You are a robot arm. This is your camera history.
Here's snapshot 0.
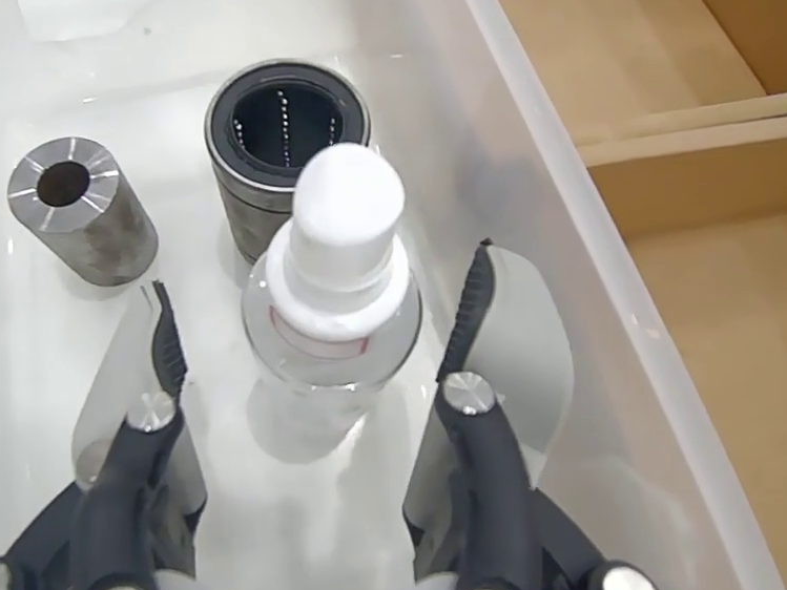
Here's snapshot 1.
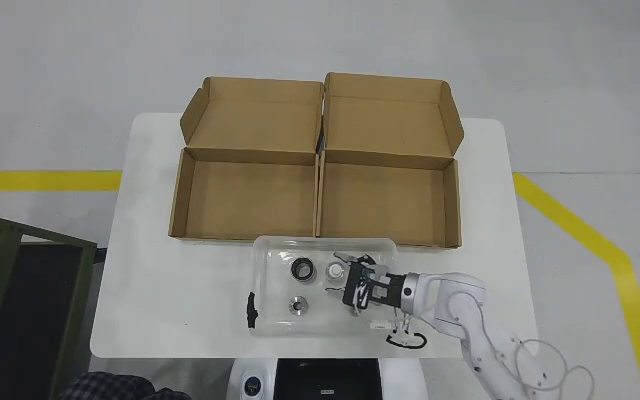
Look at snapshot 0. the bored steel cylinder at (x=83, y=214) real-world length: 2.3 inches
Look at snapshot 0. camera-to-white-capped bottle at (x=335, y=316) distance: 3.5 inches
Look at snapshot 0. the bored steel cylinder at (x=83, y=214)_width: 1.4 inches
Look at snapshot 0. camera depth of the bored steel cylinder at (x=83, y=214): 6.5 inches
